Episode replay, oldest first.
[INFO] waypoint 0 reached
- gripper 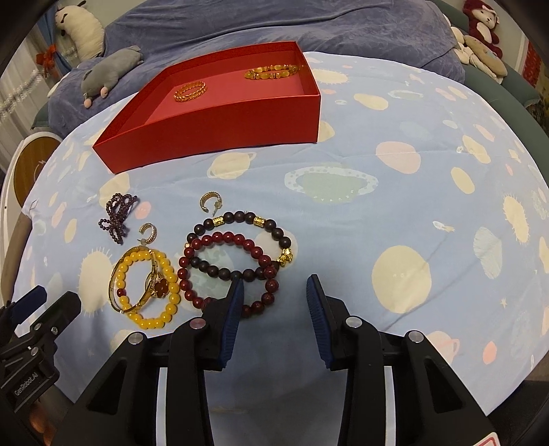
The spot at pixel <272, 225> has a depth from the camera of 14 centimetres.
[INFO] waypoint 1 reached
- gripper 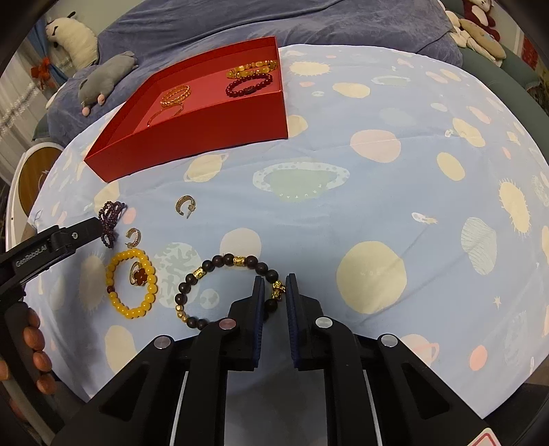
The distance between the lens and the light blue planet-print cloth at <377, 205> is 14 centimetres.
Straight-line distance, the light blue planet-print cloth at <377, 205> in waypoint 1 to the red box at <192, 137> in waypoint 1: 17 centimetres.
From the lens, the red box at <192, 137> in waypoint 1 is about 17 centimetres away.
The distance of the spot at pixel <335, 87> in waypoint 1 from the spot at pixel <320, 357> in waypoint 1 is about 27 centimetres.
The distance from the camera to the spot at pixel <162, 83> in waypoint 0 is 27 centimetres.
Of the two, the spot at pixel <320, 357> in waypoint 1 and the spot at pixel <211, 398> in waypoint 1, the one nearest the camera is the spot at pixel <211, 398> in waypoint 1.
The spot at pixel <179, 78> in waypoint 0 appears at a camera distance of 29 centimetres.
